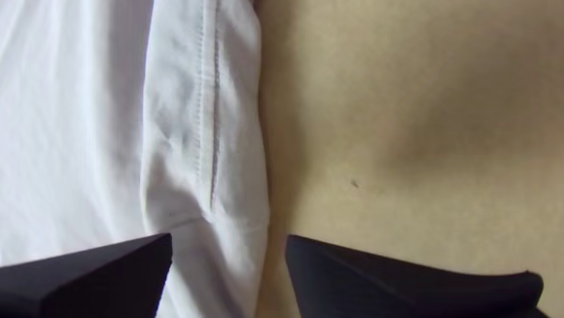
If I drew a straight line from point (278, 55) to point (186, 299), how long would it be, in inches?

4.6 inches

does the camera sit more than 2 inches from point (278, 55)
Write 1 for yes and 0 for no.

1

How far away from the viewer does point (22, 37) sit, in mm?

175 millimeters

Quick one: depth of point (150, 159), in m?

0.137 meters

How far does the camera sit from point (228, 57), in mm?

130 millimeters

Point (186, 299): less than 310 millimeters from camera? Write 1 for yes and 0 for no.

1

